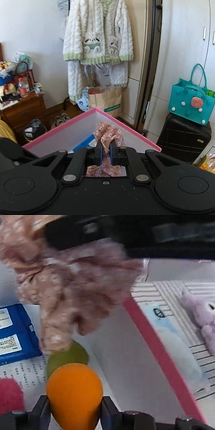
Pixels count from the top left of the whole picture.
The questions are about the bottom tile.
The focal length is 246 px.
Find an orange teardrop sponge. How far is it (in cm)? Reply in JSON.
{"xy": [74, 400], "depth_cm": 13.0}
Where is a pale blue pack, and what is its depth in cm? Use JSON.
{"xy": [173, 343], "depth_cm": 29.0}
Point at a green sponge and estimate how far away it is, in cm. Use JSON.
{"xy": [77, 353], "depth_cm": 23.7}
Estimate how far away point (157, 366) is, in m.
0.175
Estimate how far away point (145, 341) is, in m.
0.183
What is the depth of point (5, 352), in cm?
25.4
